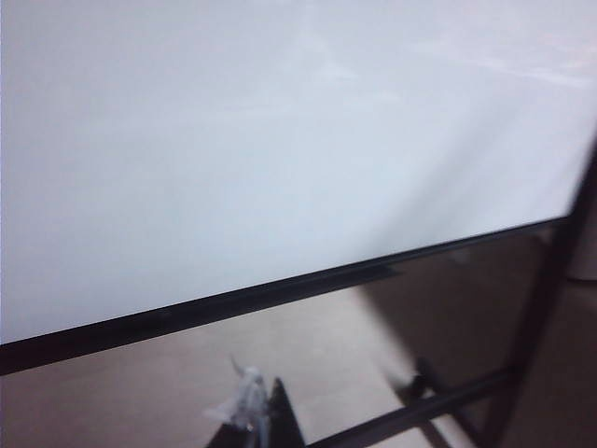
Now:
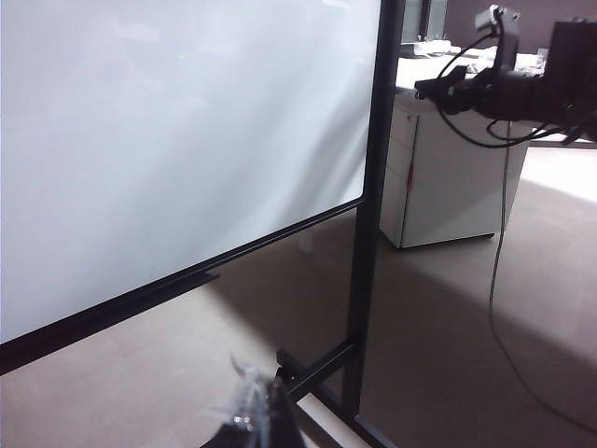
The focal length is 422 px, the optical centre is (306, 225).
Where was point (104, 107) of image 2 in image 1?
[333, 101]
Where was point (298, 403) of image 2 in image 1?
[434, 421]
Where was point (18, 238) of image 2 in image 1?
[244, 211]
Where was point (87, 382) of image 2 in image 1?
[240, 343]
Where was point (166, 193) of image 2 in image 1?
[366, 187]
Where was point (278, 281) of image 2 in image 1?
[425, 288]
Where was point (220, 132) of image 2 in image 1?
[428, 132]
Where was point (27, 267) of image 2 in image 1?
[245, 237]
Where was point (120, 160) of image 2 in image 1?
[335, 151]
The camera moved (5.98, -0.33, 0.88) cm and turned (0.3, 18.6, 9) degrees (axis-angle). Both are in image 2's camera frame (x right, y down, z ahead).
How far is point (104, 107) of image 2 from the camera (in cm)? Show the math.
In image 1: (333, 101)
Lens distortion: small
Corrected for the turn = (333, 101) rotated by (-0.3, -18.6, -9) degrees = (173, 107)
Parallax in x = 173 - 104 = 69 px
Pixels from centre = 173 - 306 = -133 px
Depth = (focal length × move right - pixels from centre × move ahead) / parallax = (422 × 5.98 - (-133) × 0.88) / 69 = (2523.56 - (-117.04)) / 69 = 2640.6 / 69 = 38.3 cm
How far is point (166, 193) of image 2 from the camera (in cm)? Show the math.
In image 1: (366, 187)
Lens distortion: small
Corrected for the turn = (366, 187) rotated by (-0.3, -18.6, -9) degrees = (222, 191)
Parallax in x = 222 - 166 = 56 px
Pixels from centre = 222 - 306 = -84 px
Depth = (focal length × move right - pixels from centre × move ahead) / parallax = (422 × 5.98 - (-84) × 0.88) / 56 = (2523.56 - (-73.92)) / 56 = 2597.48 / 56 = 46.4 cm
